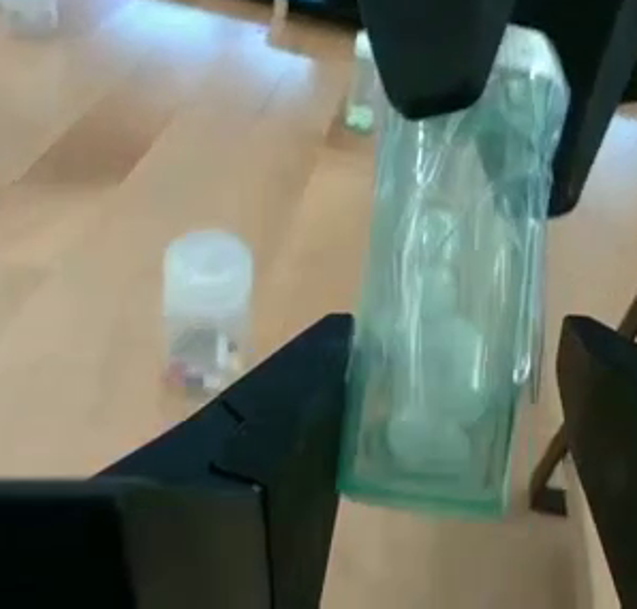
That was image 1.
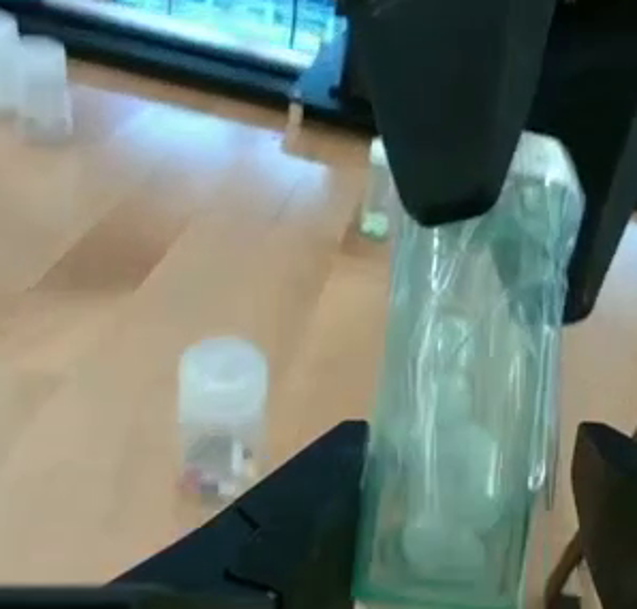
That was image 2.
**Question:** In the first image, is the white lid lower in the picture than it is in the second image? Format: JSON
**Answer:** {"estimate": "no"}

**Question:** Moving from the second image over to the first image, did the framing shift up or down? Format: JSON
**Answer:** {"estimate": "down"}

